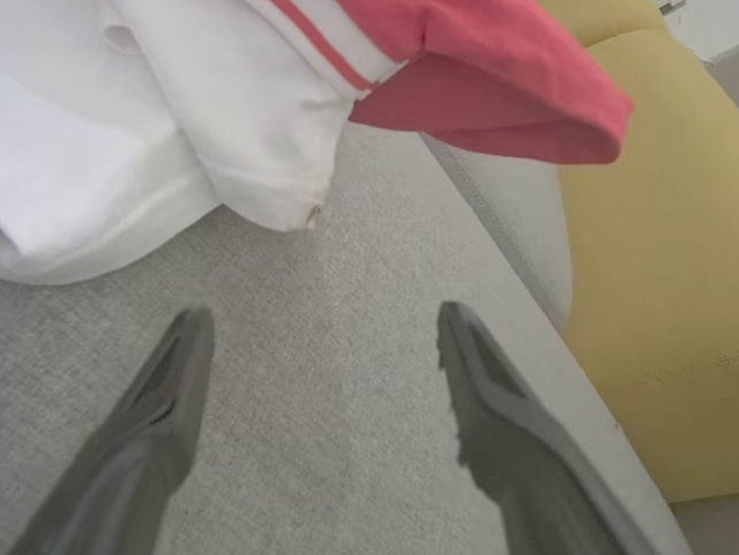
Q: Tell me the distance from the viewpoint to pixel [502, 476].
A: Its depth is about 7.9 cm.
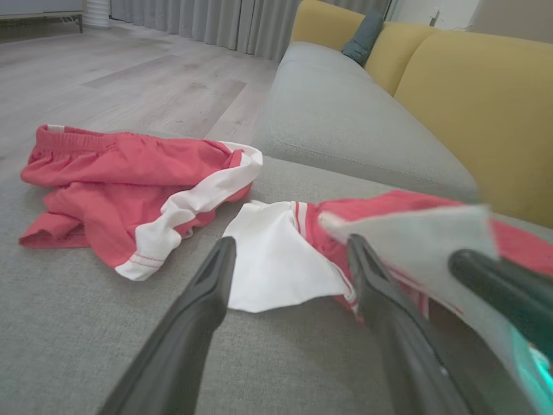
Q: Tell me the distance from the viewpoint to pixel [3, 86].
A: Its depth is about 127.8 cm.
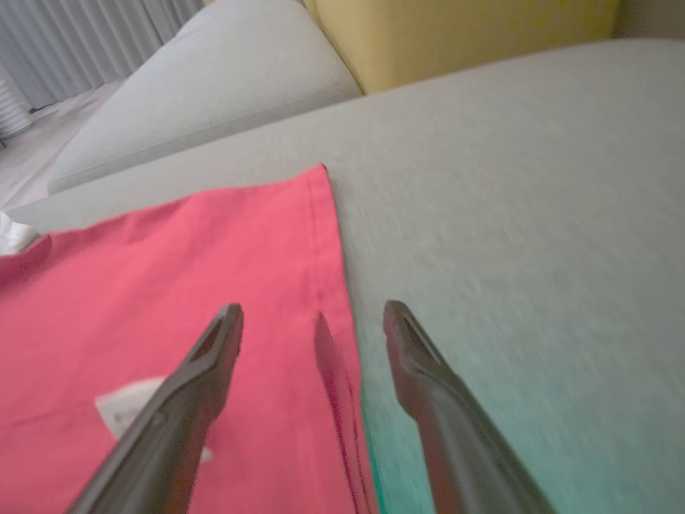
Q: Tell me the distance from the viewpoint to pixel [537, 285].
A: Its depth is about 14.8 cm.
